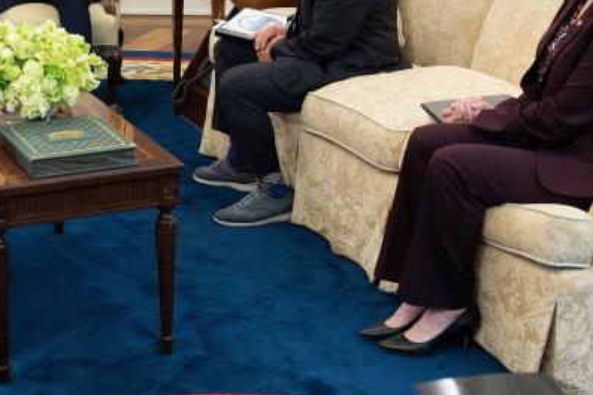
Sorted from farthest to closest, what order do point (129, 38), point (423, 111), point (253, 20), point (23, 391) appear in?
point (129, 38)
point (253, 20)
point (423, 111)
point (23, 391)

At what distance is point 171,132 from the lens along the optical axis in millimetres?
5391

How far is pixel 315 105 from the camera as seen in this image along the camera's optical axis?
4.29m

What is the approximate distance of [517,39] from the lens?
4294 mm

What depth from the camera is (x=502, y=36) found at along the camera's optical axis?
4.36m

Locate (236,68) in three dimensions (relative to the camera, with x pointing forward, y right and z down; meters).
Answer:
(4.48, -0.20, -0.43)

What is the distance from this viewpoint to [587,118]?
132 inches

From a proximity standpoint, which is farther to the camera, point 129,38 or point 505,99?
point 129,38

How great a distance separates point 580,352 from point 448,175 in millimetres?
533

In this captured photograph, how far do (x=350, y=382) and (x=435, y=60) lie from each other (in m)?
1.60

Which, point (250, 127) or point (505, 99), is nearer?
point (505, 99)

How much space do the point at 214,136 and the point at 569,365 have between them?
2056 millimetres

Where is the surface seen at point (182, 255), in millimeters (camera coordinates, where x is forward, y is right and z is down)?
(4221, -351, 177)

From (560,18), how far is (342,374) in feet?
3.52

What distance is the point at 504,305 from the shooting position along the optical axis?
3455 millimetres

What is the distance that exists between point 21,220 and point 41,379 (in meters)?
0.42

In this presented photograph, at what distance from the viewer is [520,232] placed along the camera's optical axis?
131 inches

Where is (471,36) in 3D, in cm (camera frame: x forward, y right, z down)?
(456, 58, -54)

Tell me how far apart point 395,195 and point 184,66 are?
284cm

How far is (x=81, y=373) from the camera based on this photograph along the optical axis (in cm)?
345

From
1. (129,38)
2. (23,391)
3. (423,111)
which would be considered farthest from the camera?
(129,38)

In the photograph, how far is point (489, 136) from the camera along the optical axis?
3.60 meters

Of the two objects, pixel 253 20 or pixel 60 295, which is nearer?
pixel 60 295
